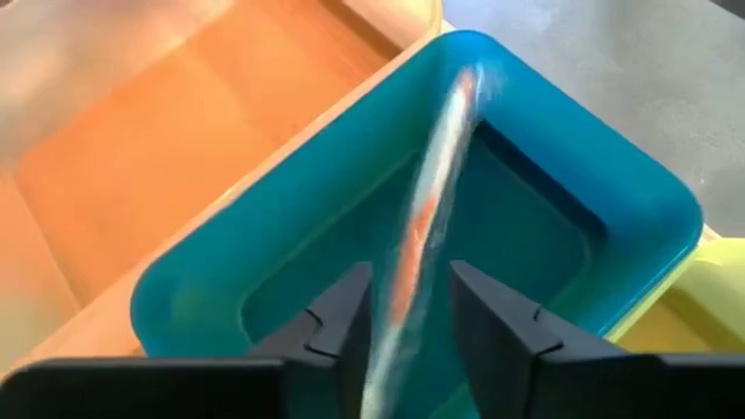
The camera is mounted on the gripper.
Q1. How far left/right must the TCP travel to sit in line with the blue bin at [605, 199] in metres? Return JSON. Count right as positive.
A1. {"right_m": 0.090}

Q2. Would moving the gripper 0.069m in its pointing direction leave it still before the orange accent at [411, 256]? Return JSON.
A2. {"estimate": false}

